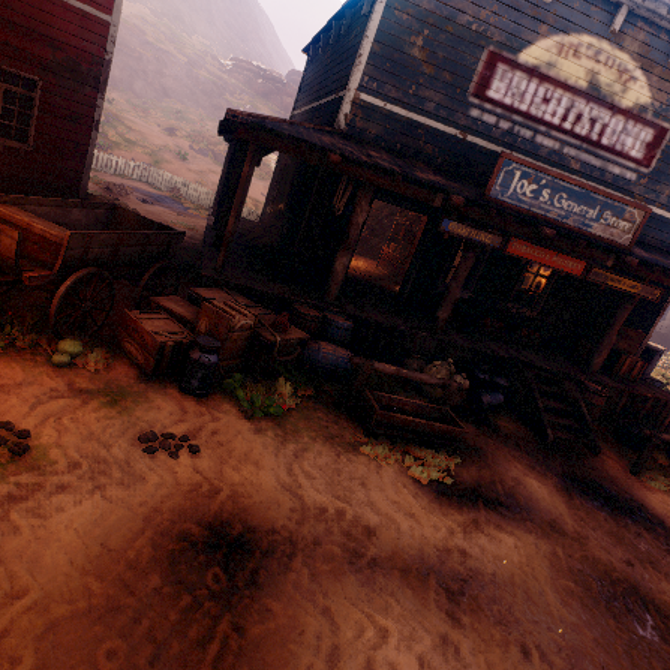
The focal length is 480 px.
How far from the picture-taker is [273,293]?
8.97 metres

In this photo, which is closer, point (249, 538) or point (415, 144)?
point (249, 538)

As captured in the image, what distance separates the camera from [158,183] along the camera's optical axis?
25866 millimetres

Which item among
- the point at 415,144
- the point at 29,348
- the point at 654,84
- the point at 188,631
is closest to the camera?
the point at 188,631

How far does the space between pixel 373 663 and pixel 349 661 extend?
214mm

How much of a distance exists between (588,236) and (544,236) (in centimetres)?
123

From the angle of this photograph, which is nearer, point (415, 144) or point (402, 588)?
point (402, 588)

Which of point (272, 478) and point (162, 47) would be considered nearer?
point (272, 478)

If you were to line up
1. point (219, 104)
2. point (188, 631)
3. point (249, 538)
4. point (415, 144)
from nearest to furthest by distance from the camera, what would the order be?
point (188, 631)
point (249, 538)
point (415, 144)
point (219, 104)

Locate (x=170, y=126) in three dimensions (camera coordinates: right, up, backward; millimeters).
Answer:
(-12893, 16213, -35637)

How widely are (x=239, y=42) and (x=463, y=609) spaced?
7681cm

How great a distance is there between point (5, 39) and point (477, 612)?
40.6ft

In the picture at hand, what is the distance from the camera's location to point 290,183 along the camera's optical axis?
13.7 m

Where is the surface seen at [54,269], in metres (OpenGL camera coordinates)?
(-3.70, 0.87, -5.94)

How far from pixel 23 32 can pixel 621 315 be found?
14.0 meters

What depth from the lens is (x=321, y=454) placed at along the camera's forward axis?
6.26m

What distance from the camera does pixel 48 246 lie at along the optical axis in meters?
6.09

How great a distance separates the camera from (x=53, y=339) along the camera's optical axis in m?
6.24

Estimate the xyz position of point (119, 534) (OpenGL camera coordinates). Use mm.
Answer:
(-1831, -1677, -3925)

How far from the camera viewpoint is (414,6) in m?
9.54

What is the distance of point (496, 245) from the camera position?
9699 millimetres

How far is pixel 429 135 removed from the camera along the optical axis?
10548 mm

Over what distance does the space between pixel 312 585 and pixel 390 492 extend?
201 centimetres
